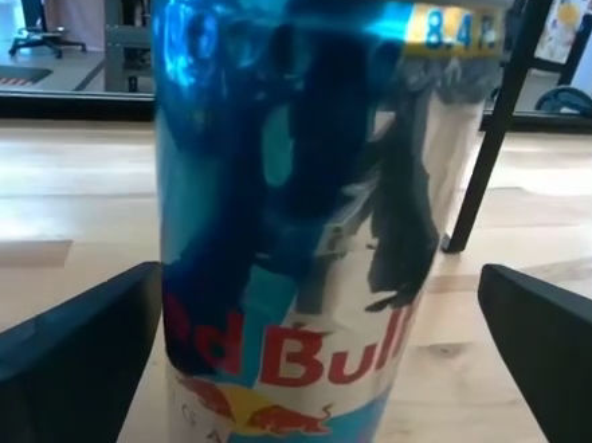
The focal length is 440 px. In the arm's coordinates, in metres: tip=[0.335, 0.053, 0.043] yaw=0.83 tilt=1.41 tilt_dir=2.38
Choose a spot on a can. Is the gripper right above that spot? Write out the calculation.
Can: at (328, 58)
Spot straight below the gripper: (288, 437)
Gap right in the picture ≈ -0.012 m (measured in the arm's xy plane; from this camera angle, the point appears right of the landing spot)
Gap up in the picture ≈ -0.033 m (measured in the arm's xy plane; from this camera angle, the point appears above the landing spot)
Picture right, in the arm's axes = (cos(yaw), sin(yaw)) = (cos(0.83), sin(0.83)) = (0.675, 0.738)
Picture up, in the arm's axes = (-sin(yaw), cos(yaw)) = (-0.738, 0.675)
Move = gap right × picture right + gap up × picture up = -0.012 × (0.675, 0.738) + (-0.033) × (-0.738, 0.675) = (0.016, -0.031) m
Target = tip + move = (0.335, 0.053) + (0.016, -0.031) = (0.351, 0.022) m
Distance to move = √(0.016² + (-0.031)²) = 0.035 m
Lined up (within 0.02 m)? 0.035 ≥ 0.02, so no
